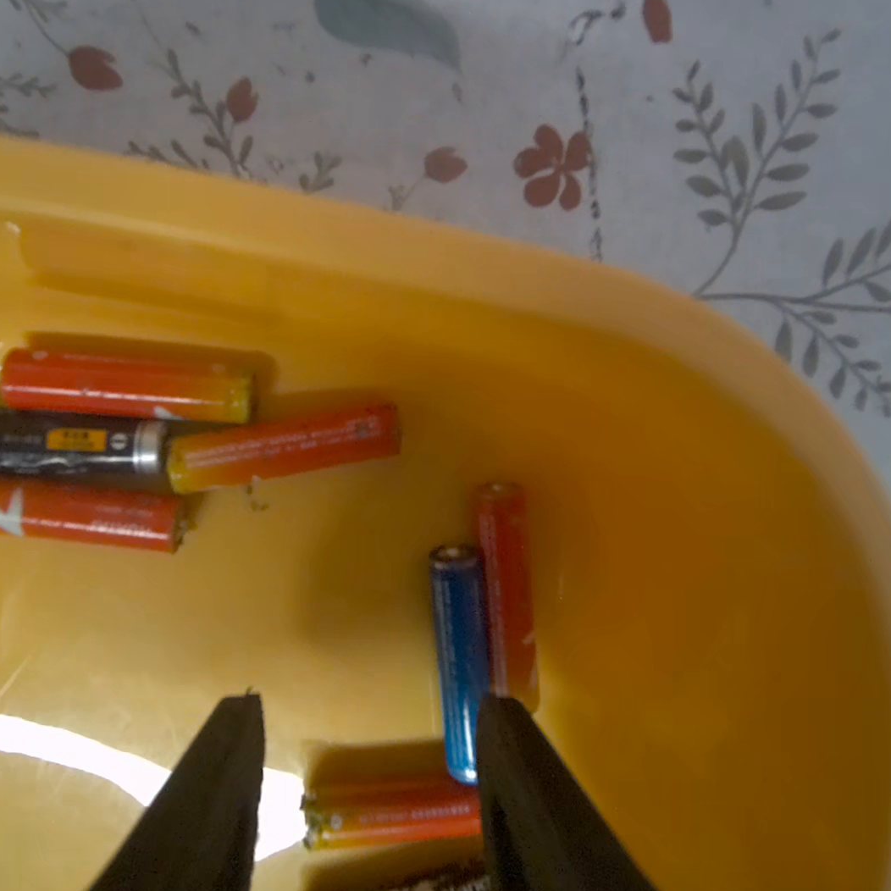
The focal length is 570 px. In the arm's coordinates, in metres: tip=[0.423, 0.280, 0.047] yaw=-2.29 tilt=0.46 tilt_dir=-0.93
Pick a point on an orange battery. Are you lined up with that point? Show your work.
Orange battery: at (389, 814)
Spot straight below the gripper: (359, 665)
Offset right in the image ≈ 0.006 m
Offset up in the image ≈ -0.027 m
Image right, in the arm's axes = (cos(yaw), sin(yaw)) = (cos(-2.29), sin(-2.29)) = (-0.659, -0.752)
Image up, in the arm's axes = (-sin(yaw), cos(yaw)) = (0.752, -0.659)
Move = offset right * image right + offset up * image up = 0.006 * (-0.659, -0.752) + (-0.027) * (0.752, -0.659) = (-0.024, 0.013) m
Goal = tip + move = (0.423, 0.280) + (-0.024, 0.013) = (0.399, 0.293) m
Length of the move = sqrt((-0.024)^2 + 0.013^2) = 0.027 m
Lined up (within 0.02 m)? 0.027 >= 0.02, so no
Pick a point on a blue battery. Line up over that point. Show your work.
Blue battery: at (457, 660)
Spot straight below the gripper: (359, 665)
Offset right in the image ≈ 0.019 m
Offset up in the image ≈ 0.004 m
Image right, in the arm's axes = (cos(yaw), sin(yaw)) = (cos(-2.29), sin(-2.29)) = (-0.659, -0.752)
Image up, in the arm's axes = (-sin(yaw), cos(yaw)) = (0.752, -0.659)
Move = offset right * image right + offset up * image up = 0.019 * (-0.659, -0.752) + 0.004 * (0.752, -0.659) = (-0.010, -0.017) m
Goal = tip + move = (0.423, 0.280) + (-0.010, -0.017) = (0.413, 0.263) m
Length of the move = sqrt((-0.010)^2 + (-0.017)^2) = 0.01972 m
Lined up before the move (within 0.02 m)? 0.01972 < 0.02, so yes
